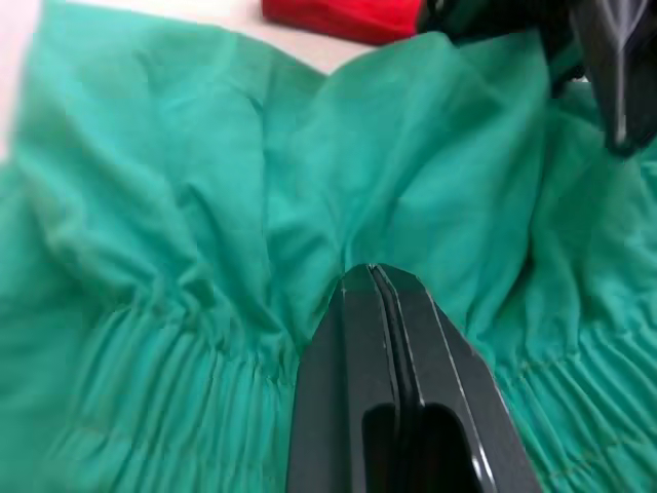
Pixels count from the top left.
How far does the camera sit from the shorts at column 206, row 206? 9.1 centimeters, roughly.
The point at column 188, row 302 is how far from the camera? It's about 8.2 centimeters away.
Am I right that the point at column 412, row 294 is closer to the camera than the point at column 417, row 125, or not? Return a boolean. true
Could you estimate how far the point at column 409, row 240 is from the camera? I'd estimate 10.1 centimeters.
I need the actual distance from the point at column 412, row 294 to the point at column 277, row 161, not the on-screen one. Just about 5.3 centimeters.
